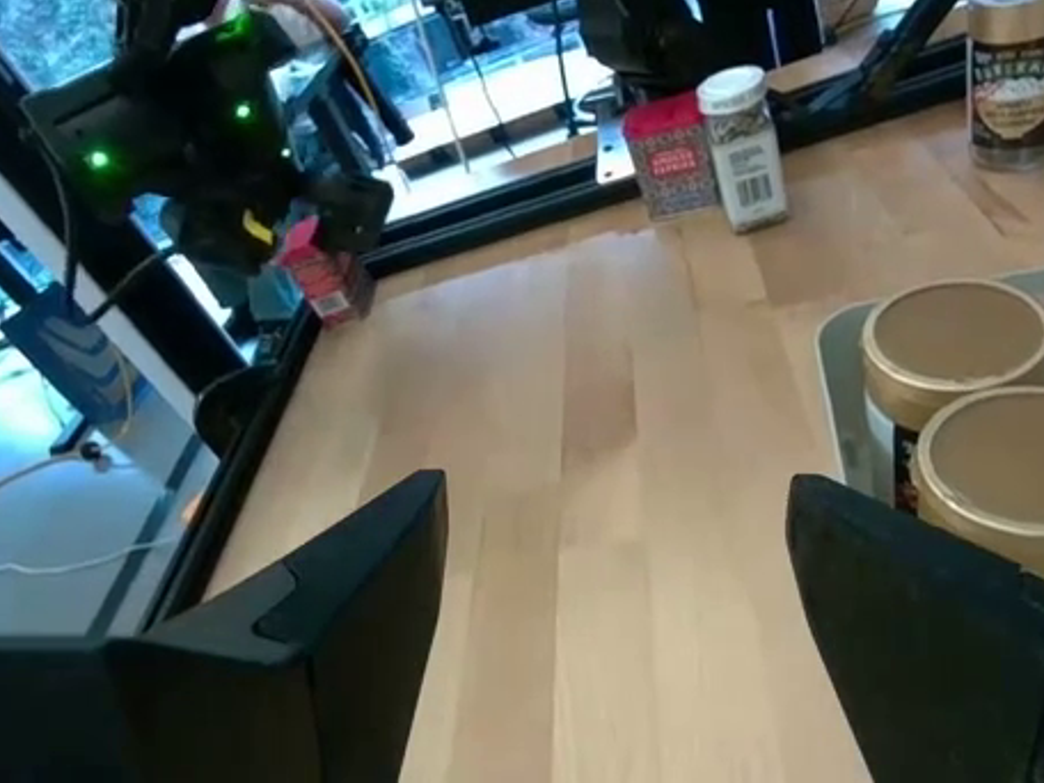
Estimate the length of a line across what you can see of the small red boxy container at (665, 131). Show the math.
Physical span ≈ 8.6 cm
Edge pixels: (656, 102), (683, 211)
Apparent span = √((683 − 656)² + (211 − 102)²) = 112 px
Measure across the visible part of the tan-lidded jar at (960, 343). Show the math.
Physical span ≈ 6.9 cm
Edge pixels: (871, 433), (1015, 289)
Apparent span = √((1015 − 871)² + (433 − 289)²) = 204 px
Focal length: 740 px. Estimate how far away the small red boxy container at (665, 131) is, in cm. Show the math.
Depth = focal length × physical span / apparent span = 740 × 8.6 / 112 = 56.8 cm
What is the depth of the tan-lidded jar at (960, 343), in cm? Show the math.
Depth = focal length × physical span / apparent span = 740 × 6.9 / 204 = 25.0 cm
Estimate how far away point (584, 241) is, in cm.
61.7
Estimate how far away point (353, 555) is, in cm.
7.7
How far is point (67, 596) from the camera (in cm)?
200.5
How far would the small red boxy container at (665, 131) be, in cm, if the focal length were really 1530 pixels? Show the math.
Depth = focal length × physical span / apparent span = 1530 × 8.6 / 112 = 117.5 cm
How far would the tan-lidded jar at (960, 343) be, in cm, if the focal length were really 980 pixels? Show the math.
Depth = focal length × physical span / apparent span = 980 × 6.9 / 204 = 33.1 cm
